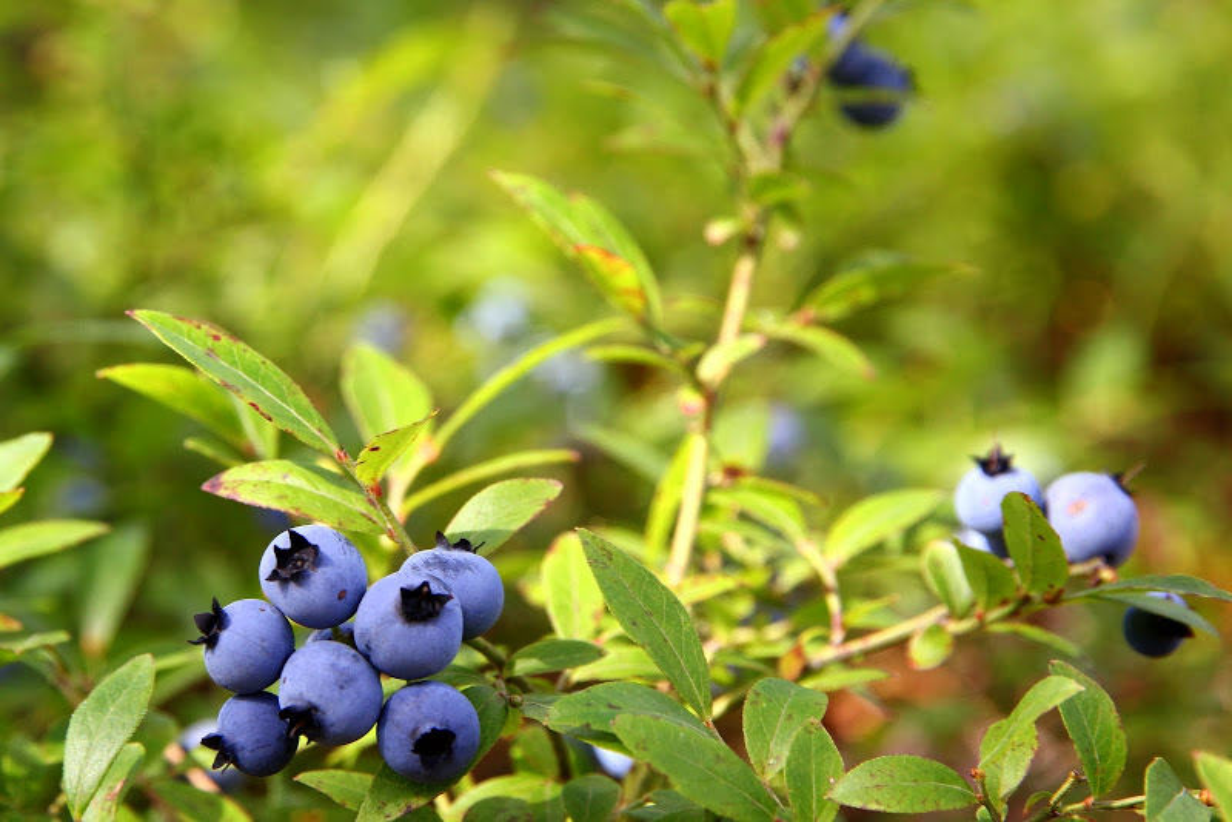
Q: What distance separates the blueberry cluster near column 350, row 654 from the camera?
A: around 129 millimetres
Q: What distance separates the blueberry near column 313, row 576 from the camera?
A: around 131 millimetres
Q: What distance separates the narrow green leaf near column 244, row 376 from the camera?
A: around 136 millimetres
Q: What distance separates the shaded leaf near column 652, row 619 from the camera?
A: around 139 millimetres
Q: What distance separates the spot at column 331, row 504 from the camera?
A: around 140 millimetres
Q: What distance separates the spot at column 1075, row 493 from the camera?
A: around 161 millimetres
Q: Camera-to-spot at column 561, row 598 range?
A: around 166 millimetres
